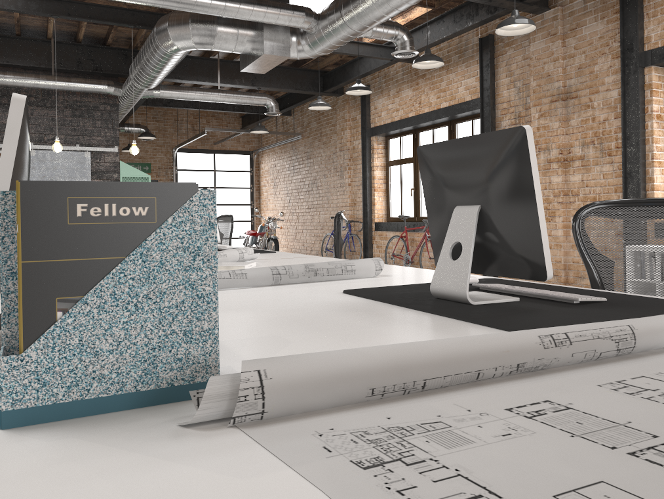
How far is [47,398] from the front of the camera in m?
0.76

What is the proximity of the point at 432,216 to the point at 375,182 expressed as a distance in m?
9.25

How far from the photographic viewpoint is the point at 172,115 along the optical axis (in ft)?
51.1

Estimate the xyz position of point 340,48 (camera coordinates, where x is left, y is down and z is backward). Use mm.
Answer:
(-133, -3142, -8932)

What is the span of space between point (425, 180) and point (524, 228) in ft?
1.44

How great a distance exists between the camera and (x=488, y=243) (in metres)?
1.68

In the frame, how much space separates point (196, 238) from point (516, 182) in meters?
1.00

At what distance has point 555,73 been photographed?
7.06m

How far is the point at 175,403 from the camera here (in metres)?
0.83

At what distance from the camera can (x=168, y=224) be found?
0.82 m

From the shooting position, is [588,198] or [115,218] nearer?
[115,218]

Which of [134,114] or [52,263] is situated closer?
[52,263]

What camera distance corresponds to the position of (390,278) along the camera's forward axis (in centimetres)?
243

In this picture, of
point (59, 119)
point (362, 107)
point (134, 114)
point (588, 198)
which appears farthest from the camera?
point (134, 114)

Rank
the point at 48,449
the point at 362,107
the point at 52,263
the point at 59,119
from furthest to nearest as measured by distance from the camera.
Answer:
the point at 362,107, the point at 59,119, the point at 52,263, the point at 48,449

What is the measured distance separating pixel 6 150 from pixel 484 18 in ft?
24.8

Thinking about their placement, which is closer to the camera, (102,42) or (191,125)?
(102,42)

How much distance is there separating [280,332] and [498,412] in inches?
25.5

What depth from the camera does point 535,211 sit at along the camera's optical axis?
1.52m

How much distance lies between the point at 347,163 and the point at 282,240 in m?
4.12

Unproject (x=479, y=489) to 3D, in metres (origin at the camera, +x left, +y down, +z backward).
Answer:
(-0.14, 0.22, -0.55)

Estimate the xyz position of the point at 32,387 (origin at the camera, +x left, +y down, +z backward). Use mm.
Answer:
(380, 174, -748)

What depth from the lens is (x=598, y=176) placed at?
6665mm
